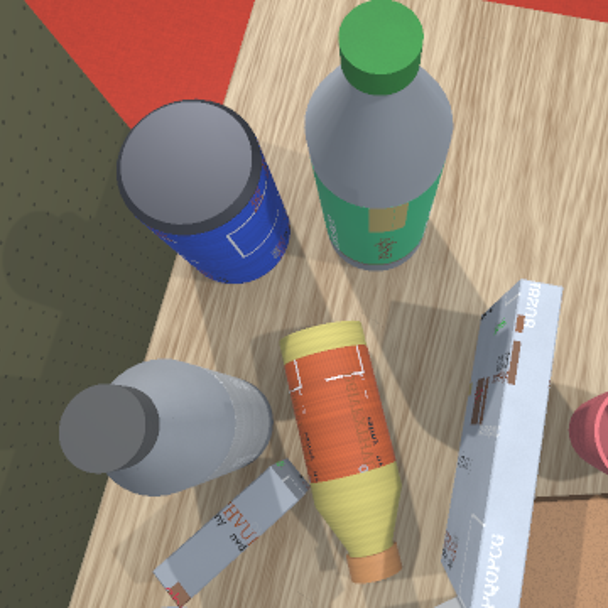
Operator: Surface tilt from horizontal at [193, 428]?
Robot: 65 degrees
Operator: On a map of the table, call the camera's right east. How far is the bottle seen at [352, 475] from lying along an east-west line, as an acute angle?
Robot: 77 degrees
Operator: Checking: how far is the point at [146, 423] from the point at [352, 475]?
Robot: 14.0 cm
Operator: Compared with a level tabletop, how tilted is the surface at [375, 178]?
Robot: 61 degrees
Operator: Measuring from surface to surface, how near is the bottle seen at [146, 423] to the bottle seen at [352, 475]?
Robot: 1.7 cm
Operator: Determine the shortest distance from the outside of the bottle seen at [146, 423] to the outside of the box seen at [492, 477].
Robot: 11.9 cm
